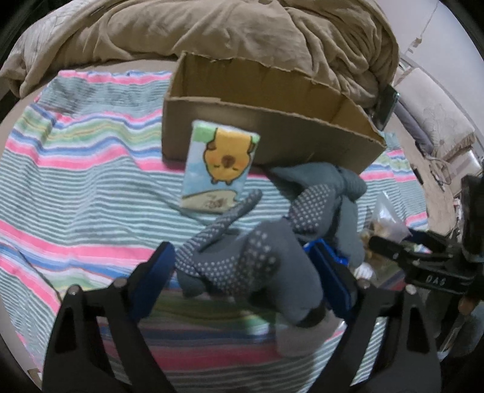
| dist the grey dotted glove at (257,263) to the yellow cartoon animal at (219,169) (mm) | 68 |
| distant one of the grey dotted glove, the yellow cartoon animal | yellow cartoon animal |
| distance from camera to the open cardboard box (mm) | 150 |
| width of the yellow cartoon animal (mm) | 32 |
